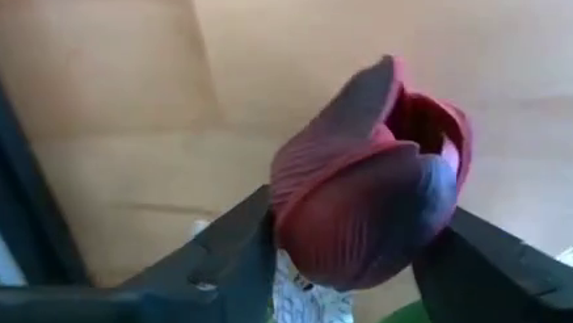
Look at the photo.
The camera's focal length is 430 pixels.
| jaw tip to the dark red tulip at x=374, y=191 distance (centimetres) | 4.1 |
